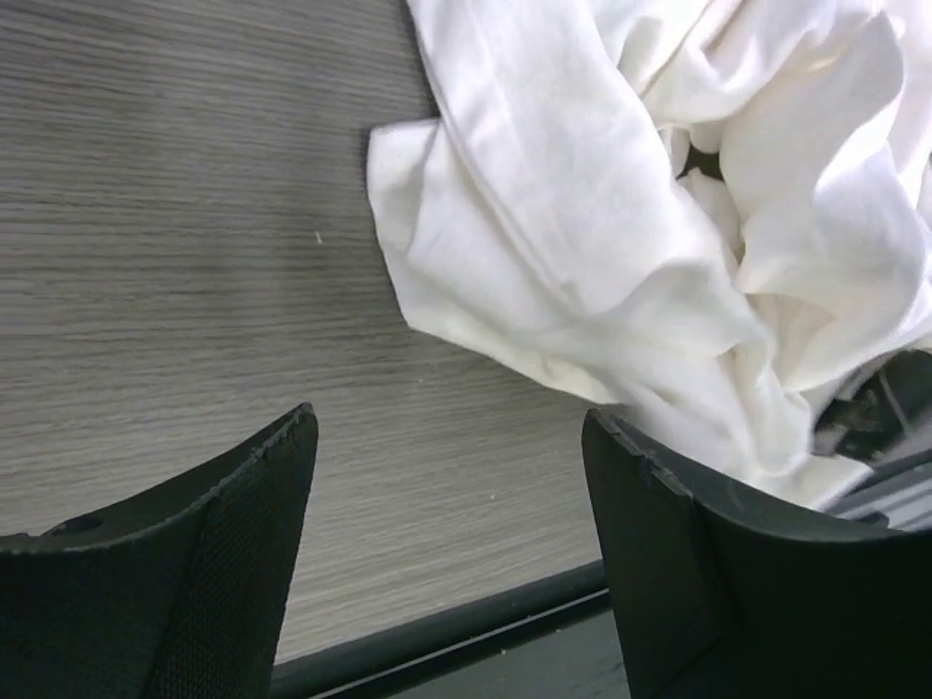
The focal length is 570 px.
gripper lateral delta to the white t-shirt near column 583, row 219:
Right: 45 millimetres
TCP approach distance the white t-shirt near column 583, row 219:
84 millimetres
